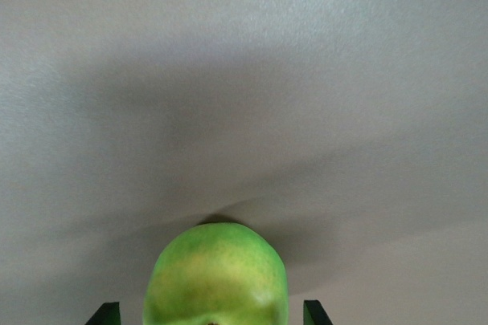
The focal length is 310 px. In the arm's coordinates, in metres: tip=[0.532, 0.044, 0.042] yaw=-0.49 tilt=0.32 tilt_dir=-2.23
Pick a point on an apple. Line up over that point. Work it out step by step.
Apple: at (215, 308)
Going straight down, the gripper lands at: (212, 306)
Offset right in the image ≈ 0.004 m
Offset up in the image ≈ 0.014 m
Image right, in the arm's axes = (cos(yaw), sin(yaw)) = (cos(-0.49), sin(-0.49)) = (0.882, -0.471)
Image up, in the arm's axes = (-sin(yaw), cos(yaw)) = (0.471, 0.882)
Move = offset right * image right + offset up * image up = 0.004 * (0.882, -0.471) + 0.014 * (0.471, 0.882) = (0.010, 0.010) m
Goal = tip + move = (0.532, 0.044) + (0.010, 0.010) = (0.542, 0.054) m
Length of the move = sqrt(0.010^2 + 0.010^2) = 0.014 m
Lined up before moving (within 0.02 m)? 0.014 < 0.02, so yes
